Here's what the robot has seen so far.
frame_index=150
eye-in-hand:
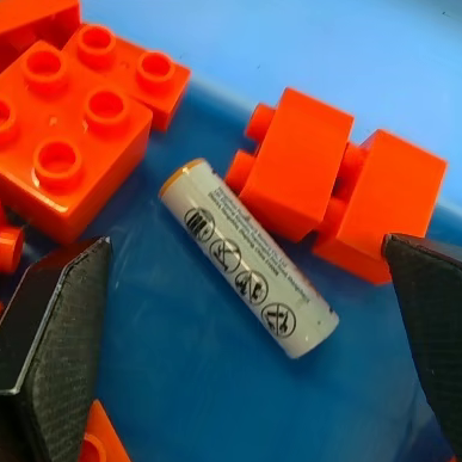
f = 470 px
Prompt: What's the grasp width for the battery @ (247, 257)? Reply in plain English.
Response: Roughly 1.3 centimetres.

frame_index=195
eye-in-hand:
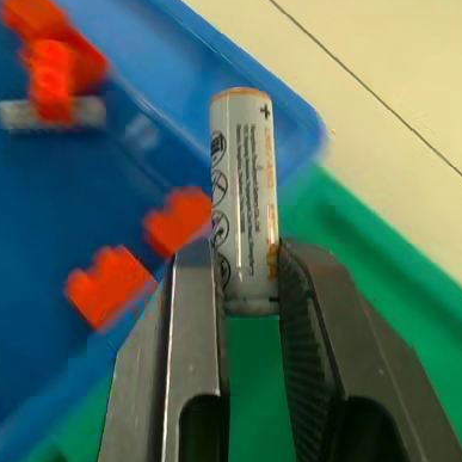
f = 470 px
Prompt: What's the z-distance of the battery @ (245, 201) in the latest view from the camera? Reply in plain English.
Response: Somewhere near 9.9 centimetres.

